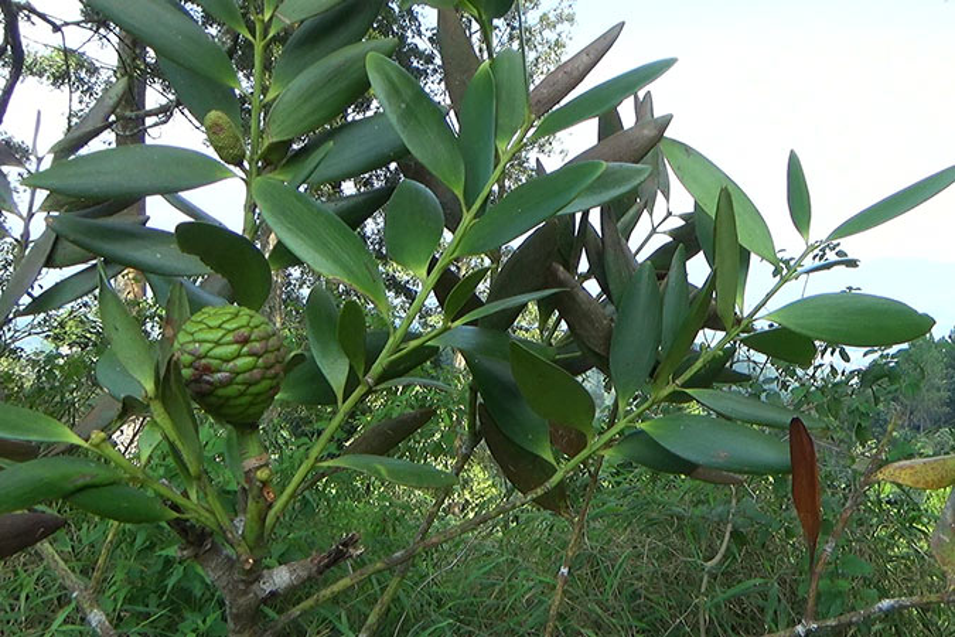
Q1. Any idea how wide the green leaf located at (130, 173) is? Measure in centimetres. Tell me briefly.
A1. About 2.9 cm across.

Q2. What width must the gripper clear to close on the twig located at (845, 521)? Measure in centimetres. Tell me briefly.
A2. Roughly 0.6 cm.

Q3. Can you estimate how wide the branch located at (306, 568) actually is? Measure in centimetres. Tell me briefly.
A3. 1.3 cm wide.

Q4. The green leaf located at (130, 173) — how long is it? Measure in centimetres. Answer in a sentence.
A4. That's around 12.3 cm.

